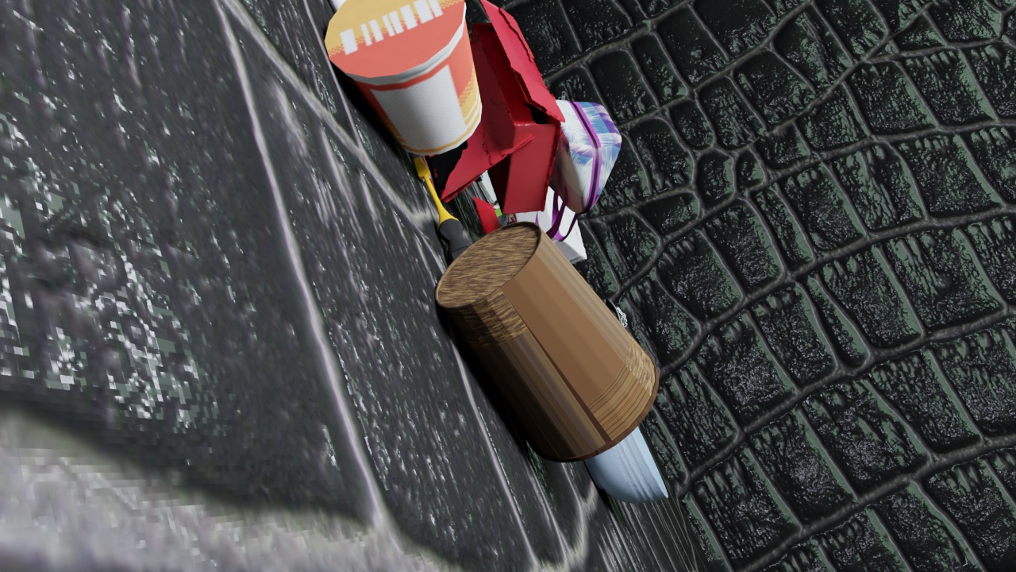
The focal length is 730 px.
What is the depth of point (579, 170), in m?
0.82
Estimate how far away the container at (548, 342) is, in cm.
60.7
